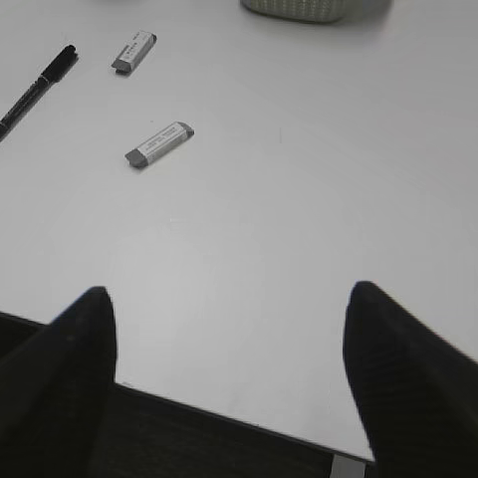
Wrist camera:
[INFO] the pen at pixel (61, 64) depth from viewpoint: 47.3 centimeters
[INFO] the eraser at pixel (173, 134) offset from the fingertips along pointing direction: 31.5 centimeters
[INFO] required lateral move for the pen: left
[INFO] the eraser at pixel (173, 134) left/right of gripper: left
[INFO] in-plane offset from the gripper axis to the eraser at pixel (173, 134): 4.5 centimeters left, 3.4 centimeters down
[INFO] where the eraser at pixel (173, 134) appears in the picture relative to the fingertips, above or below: above
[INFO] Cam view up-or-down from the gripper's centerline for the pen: up
